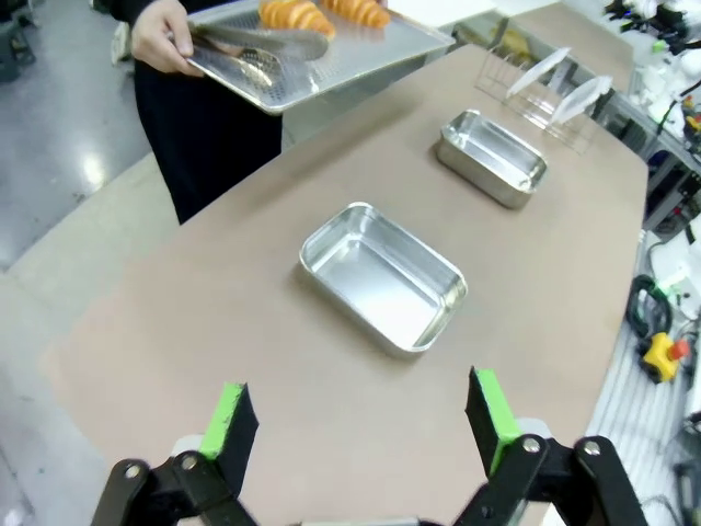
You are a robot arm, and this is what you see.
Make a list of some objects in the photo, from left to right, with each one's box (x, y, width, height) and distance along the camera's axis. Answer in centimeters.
1. rectangular metal container: [437, 110, 110, 99]; 67.9 cm
2. metal wire rack: [475, 46, 123, 109]; 90.0 cm
3. white plate: [506, 47, 65, 51]; 67.6 cm
4. white plate: [551, 76, 61, 48]; 69.6 cm

